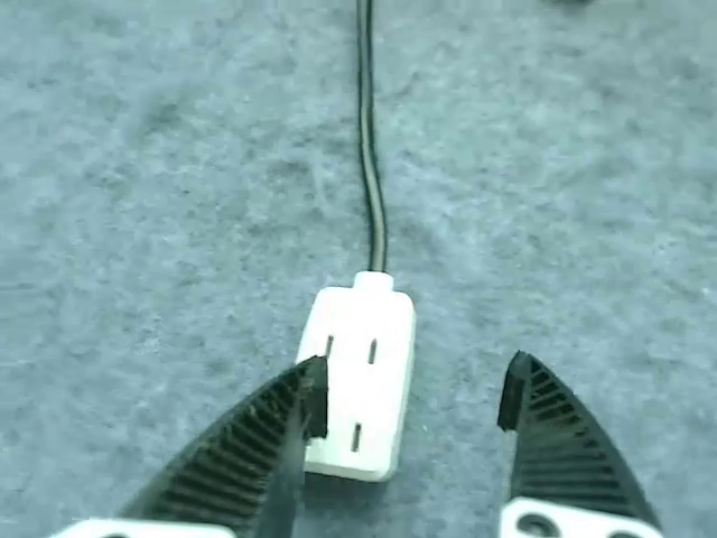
1. From where the camera stands, is the spot at pixel column 160, row 506 or the spot at pixel column 447, row 30 closer? Use a full sentence.
Between the spot at pixel column 160, row 506 and the spot at pixel column 447, row 30, the one more in the foreground is the spot at pixel column 160, row 506.
2. Find which of the spot at pixel column 518, row 380 and the spot at pixel column 127, row 268 lies farther from the camera. Use a full sentence.
Of the pair the spot at pixel column 518, row 380 and the spot at pixel column 127, row 268, the one farther out is the spot at pixel column 127, row 268.
3. Say the depth of the spot at pixel column 393, row 322. Use a full sentence.
The photo places the spot at pixel column 393, row 322 at a depth of 0.131 m.
4. Depth to the spot at pixel column 667, row 411, please. Use a full sentence.
The camera sees the spot at pixel column 667, row 411 at a depth of 0.140 m.
